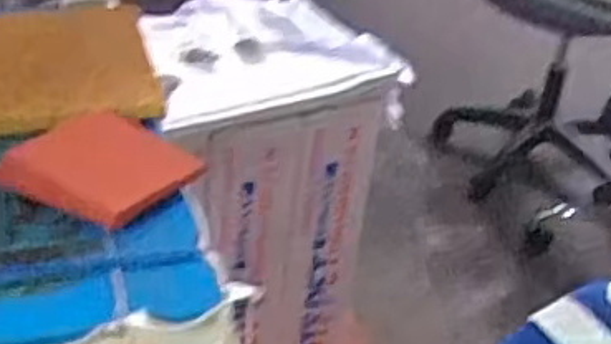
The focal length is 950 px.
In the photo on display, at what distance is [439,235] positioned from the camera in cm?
246.5

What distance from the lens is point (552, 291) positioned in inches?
90.85

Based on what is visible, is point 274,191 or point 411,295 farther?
point 411,295

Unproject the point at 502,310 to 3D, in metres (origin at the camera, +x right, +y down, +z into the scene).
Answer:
(0.451, 0.317, 2.196)

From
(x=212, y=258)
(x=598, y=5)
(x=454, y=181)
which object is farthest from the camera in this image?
(x=454, y=181)

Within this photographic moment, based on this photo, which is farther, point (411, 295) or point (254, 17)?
point (411, 295)

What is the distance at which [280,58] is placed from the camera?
1.58 m

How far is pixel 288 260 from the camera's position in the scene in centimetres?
167.8

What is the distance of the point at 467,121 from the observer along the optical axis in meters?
2.84

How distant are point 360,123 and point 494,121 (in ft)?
4.50

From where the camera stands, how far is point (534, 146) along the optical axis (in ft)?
8.96

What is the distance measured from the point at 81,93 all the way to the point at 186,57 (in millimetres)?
947

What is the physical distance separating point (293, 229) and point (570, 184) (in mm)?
1334

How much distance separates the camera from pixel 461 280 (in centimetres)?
217.5

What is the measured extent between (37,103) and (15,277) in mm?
173

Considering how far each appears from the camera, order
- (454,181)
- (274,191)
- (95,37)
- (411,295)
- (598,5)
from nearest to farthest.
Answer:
(95,37) → (274,191) → (411,295) → (598,5) → (454,181)

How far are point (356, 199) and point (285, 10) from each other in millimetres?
365

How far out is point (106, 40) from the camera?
675 millimetres

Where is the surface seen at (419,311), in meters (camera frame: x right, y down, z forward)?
(0.241, 0.296, 2.021)

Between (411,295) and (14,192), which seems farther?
(411,295)

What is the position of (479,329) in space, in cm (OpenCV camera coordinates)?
(38.5, 35.1, 212.4)

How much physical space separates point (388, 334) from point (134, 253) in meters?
1.46

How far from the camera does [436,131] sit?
2.84 metres
